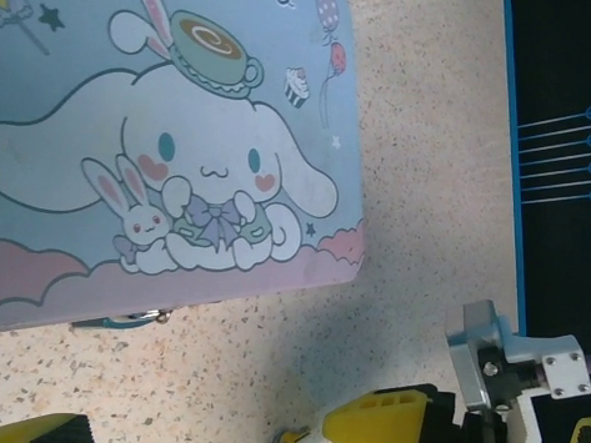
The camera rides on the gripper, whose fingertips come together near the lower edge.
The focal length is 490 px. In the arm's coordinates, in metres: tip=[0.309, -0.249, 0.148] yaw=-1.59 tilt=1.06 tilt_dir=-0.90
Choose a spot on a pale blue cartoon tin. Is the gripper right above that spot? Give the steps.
Pale blue cartoon tin: at (109, 151)
Where the gripper would land: (23, 381)
Gap right in the picture ~ -0.013 m (as if seen from straight overhead; perspective puts the point's pixel right of the landing spot)
Gap up in the picture ~ 0.066 m
Picture right, in the arm's axes = (cos(yaw), sin(yaw)) = (cos(-1.59), sin(-1.59)) = (-0.019, -1.000)
Picture up, in the arm's axes = (-sin(yaw), cos(yaw)) = (1.000, -0.019)
Move = gap right * picture right + gap up * picture up = -0.013 * (-0.019, -1.000) + 0.066 * (1.000, -0.019) = (0.066, 0.012) m
Target = tip + move = (0.309, -0.249) + (0.066, 0.012) = (0.375, -0.237) m
Distance to move = sqrt(0.066**2 + 0.012**2) = 0.067 m
Lined up (within 0.02 m)? 0.067 >= 0.02, so no
